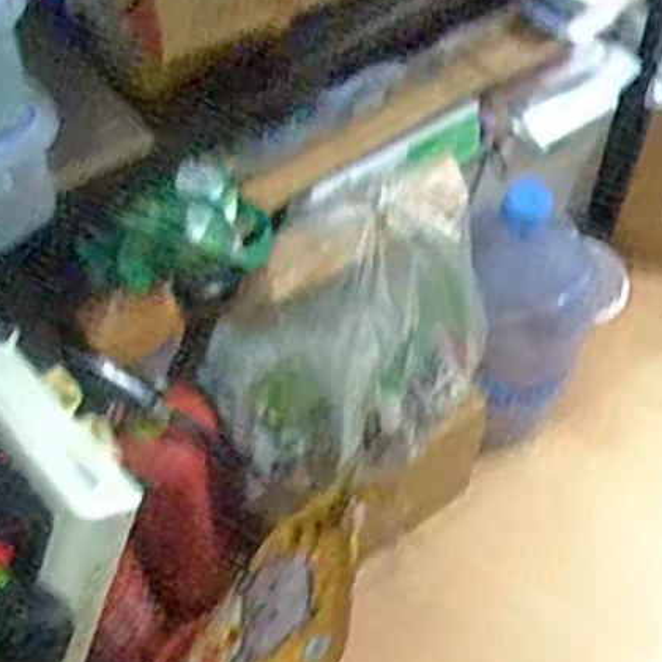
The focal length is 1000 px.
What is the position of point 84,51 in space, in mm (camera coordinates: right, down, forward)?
(-188, -213, 772)

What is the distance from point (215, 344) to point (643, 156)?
0.812 metres

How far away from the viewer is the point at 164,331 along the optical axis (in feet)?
3.418

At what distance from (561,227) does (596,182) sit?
35.9cm

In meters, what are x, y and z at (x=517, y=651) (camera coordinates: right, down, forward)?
(0.259, 0.444, 1.381)

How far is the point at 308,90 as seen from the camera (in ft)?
3.188

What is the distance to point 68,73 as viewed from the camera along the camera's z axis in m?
0.776

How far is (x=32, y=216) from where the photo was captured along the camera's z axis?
812 millimetres

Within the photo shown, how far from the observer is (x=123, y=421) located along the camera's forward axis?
3.467 ft

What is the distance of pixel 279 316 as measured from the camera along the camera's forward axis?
1042mm

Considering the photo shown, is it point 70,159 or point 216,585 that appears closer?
point 70,159

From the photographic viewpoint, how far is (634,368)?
1647 millimetres

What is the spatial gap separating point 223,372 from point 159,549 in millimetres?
228

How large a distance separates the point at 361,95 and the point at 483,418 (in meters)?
0.503

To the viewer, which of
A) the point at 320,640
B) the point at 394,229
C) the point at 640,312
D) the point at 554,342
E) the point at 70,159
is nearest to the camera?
the point at 70,159

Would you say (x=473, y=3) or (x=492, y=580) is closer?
(x=473, y=3)

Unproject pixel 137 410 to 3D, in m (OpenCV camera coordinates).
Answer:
(-0.202, 0.084, 1.061)

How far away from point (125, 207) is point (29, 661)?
0.387 m

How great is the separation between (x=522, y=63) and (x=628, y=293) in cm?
61.9

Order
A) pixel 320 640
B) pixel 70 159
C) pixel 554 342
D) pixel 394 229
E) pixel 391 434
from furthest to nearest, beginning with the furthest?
1. pixel 554 342
2. pixel 391 434
3. pixel 394 229
4. pixel 320 640
5. pixel 70 159

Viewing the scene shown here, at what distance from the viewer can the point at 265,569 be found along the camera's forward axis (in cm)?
109.9

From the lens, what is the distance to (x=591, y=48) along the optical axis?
133.1 cm
